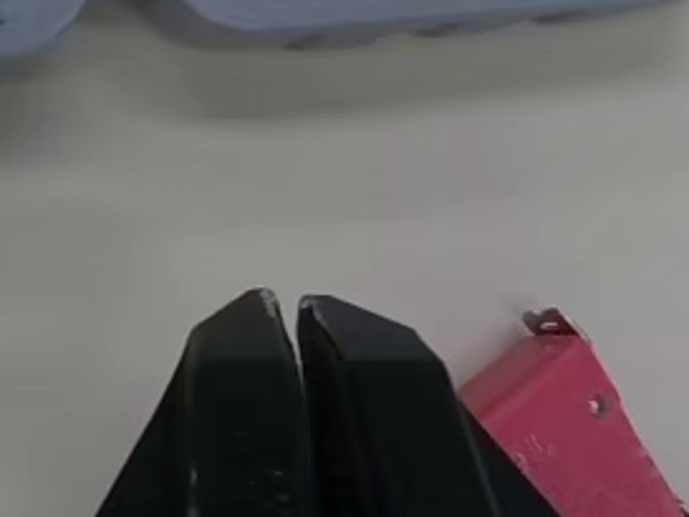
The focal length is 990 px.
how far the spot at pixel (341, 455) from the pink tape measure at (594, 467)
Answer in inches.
4.0
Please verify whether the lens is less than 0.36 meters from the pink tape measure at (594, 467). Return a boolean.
True
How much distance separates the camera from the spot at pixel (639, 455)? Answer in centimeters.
16.4
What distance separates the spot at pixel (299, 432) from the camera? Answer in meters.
0.068
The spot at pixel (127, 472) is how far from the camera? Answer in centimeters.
6.8
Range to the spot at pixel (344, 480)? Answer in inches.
2.6
